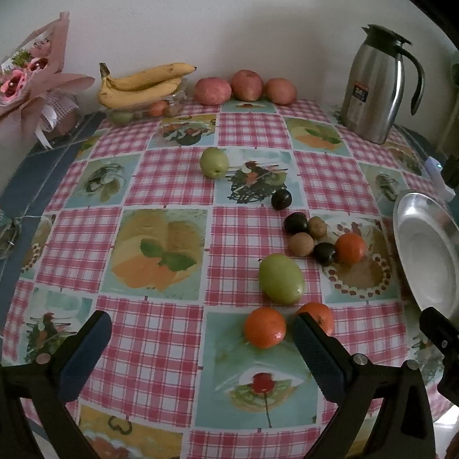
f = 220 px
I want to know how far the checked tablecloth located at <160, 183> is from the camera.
Roughly 299 mm
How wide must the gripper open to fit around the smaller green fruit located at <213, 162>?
Roughly 39 mm
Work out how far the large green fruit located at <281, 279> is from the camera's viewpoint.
Roughly 182 mm
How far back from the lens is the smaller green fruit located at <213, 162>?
Roughly 263 mm
